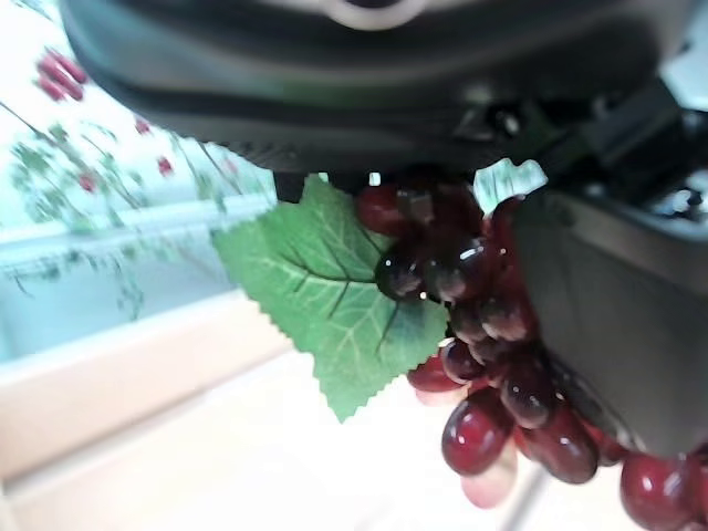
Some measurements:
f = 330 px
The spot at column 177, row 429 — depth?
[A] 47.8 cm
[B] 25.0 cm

B

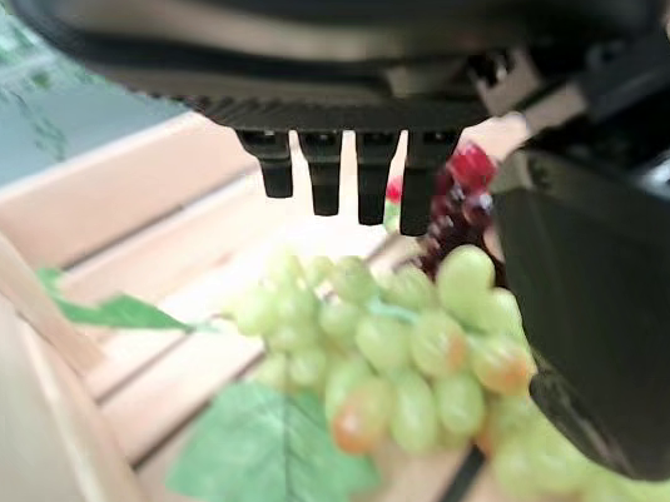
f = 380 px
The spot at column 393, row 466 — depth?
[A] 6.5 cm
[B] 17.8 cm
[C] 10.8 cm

B

